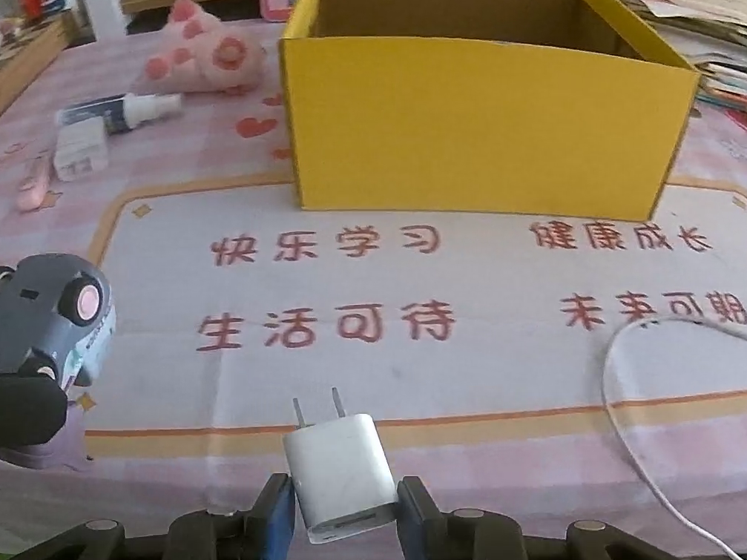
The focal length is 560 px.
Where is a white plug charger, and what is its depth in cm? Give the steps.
Location: (337, 476)
Endpoints: (326, 420), (358, 534)
Apparent span = √((358 − 326)² + (534 − 420)²) = 118 px
Real span ≈ 3.2 cm
Distance = focal length × real span ÷ apparent span = 560 × 3.2 ÷ 118 = 15.2 cm
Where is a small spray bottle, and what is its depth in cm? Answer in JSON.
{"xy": [139, 111], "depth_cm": 41.3}
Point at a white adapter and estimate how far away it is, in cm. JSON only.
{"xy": [84, 150], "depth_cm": 37.7}
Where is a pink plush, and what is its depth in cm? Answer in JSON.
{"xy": [204, 53], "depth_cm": 41.1}
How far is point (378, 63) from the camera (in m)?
0.258
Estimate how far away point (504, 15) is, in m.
0.402
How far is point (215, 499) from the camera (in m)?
0.242
